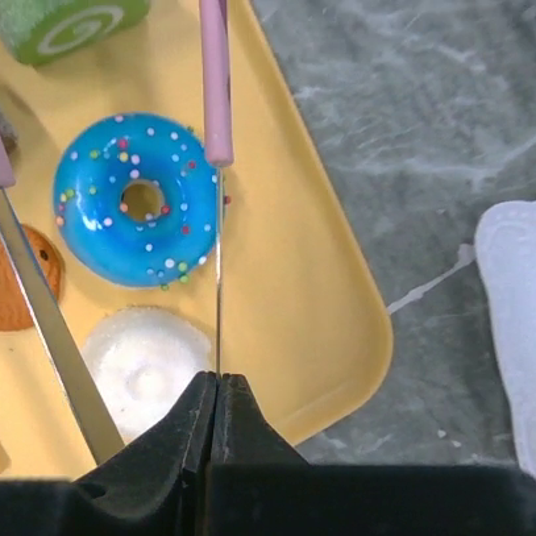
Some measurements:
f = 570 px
If this picture were projected onto a translucent screen, which side would the blue donut be on for someone watching from behind it: right or left?
right

For someone facing the lens head-on, which arm, left or right, would have to reach across their body to touch the blue donut?
left

